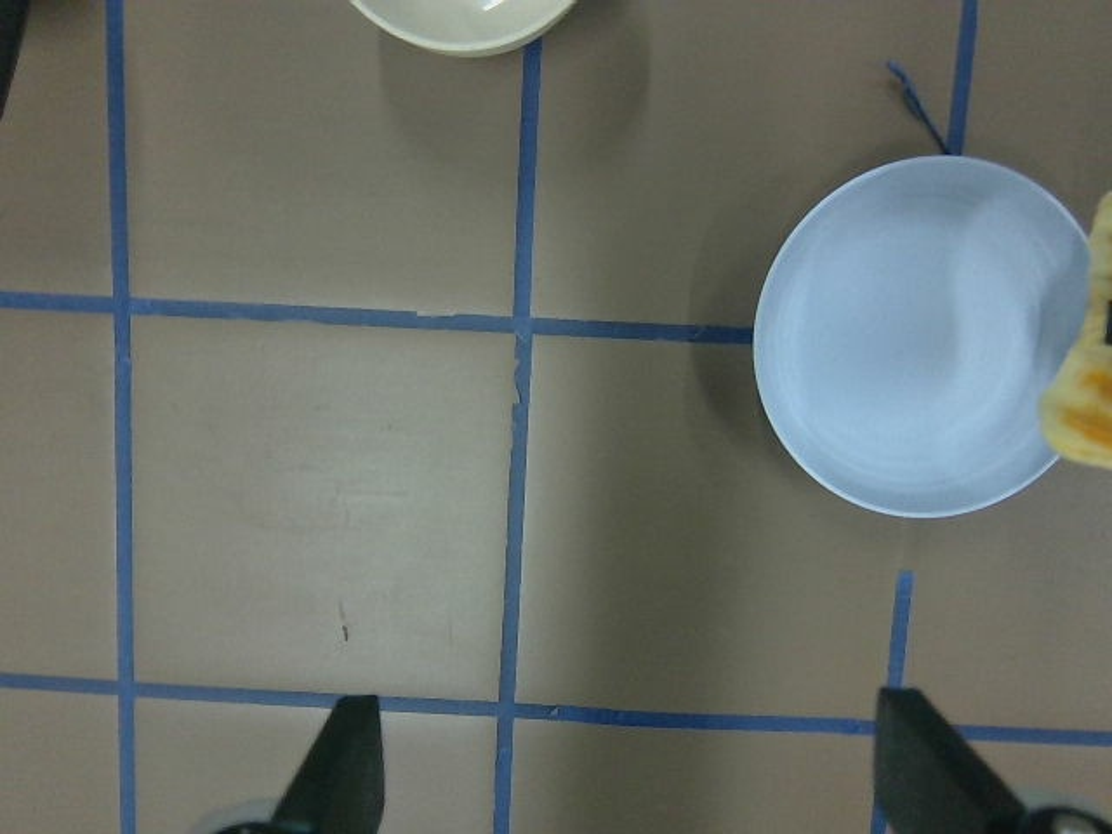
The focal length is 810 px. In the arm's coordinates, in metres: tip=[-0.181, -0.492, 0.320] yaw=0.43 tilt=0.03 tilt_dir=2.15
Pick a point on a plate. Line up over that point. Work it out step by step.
Plate: pixel (921, 311)
Going straight down, the gripper lands at: (588, 470)
Gap right in the picture ≈ 0.198 m
Gap up in the picture ≈ 0.092 m
Picture right, in the arm's axes = (cos(yaw), sin(yaw)) = (cos(0.43), sin(0.43)) = (0.909, 0.417)
Picture up, in the arm's axes = (-sin(yaw), cos(yaw)) = (-0.417, 0.909)
Move = gap right × picture right + gap up × picture up = 0.198 × (0.909, 0.417) + 0.092 × (-0.417, 0.909) = (0.142, 0.166) m
Target = tip + move = (-0.181, -0.492) + (0.142, 0.166) = (-0.039, -0.326) m
Length of the move = √(0.142² + 0.166²) = 0.218 m
Lined up before the move (within 0.02 m)? 0.218 ≥ 0.02, so no
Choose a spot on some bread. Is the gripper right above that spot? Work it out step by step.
Bread: pixel (1074, 409)
Going straight down, the gripper lands at: (588, 470)
Gap right in the picture ≈ 0.212 m
Gap up in the picture ≈ 0.042 m
Picture right, in the arm's axes = (cos(yaw), sin(yaw)) = (cos(0.43), sin(0.43)) = (0.909, 0.417)
Picture up, in the arm's axes = (-sin(yaw), cos(yaw)) = (-0.417, 0.909)
Move = gap right × picture right + gap up × picture up = 0.212 × (0.909, 0.417) + 0.042 × (-0.417, 0.909) = (0.175, 0.127) m
Target = tip + move = (-0.181, -0.492) + (0.175, 0.127) = (-0.006, -0.365) m
Length of the move = √(0.175² + 0.127²) = 0.216 m
Lined up (within 0.02 m)? 0.216 ≥ 0.02, so no
